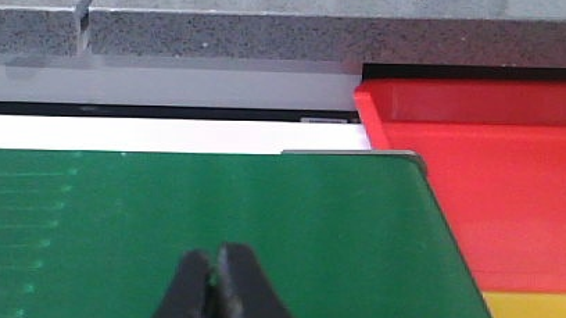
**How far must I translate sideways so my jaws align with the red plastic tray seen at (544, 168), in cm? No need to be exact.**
right 23 cm

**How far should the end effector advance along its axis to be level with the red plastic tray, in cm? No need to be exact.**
36 cm

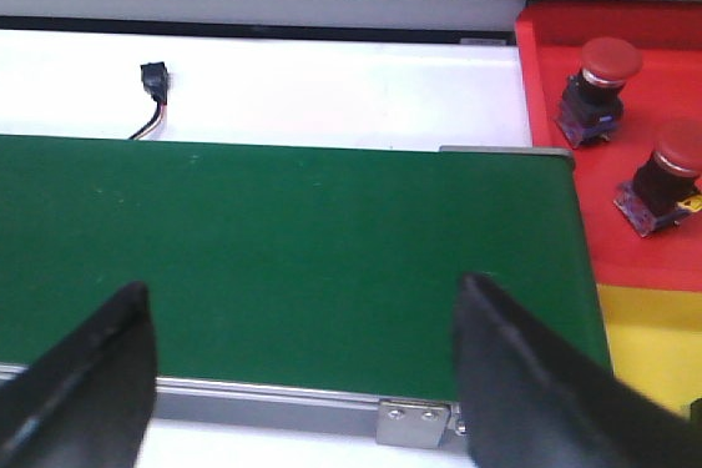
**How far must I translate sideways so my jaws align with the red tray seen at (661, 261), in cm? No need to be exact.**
right 23 cm

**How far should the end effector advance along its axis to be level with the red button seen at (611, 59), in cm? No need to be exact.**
30 cm

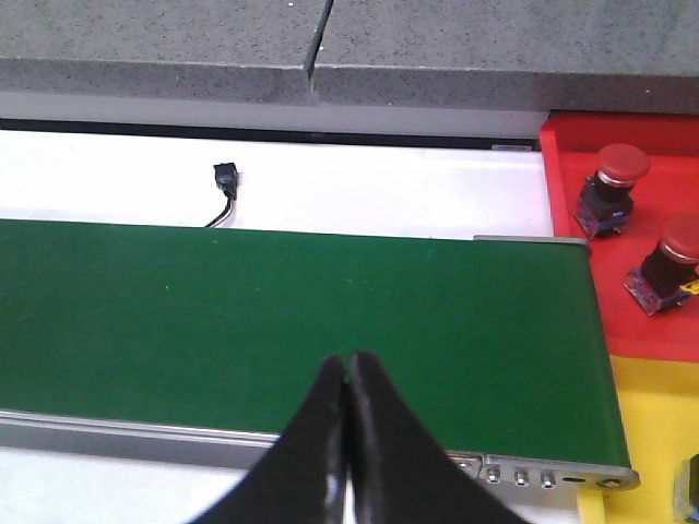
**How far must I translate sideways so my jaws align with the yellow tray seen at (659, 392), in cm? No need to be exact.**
right 21 cm

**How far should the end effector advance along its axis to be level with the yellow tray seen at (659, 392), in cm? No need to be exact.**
22 cm

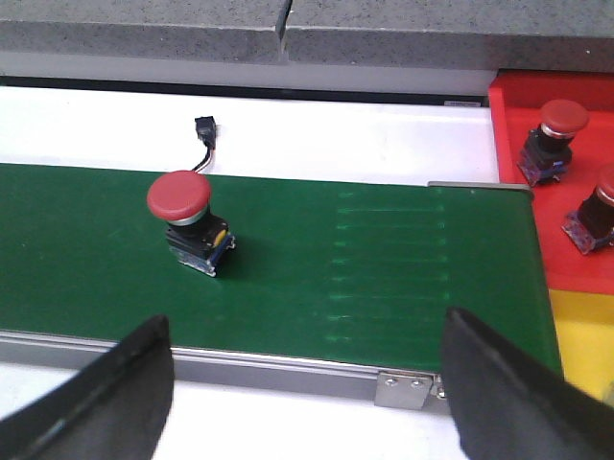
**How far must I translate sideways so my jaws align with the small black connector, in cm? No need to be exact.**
left 11 cm

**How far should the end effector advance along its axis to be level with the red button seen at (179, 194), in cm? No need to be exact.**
18 cm

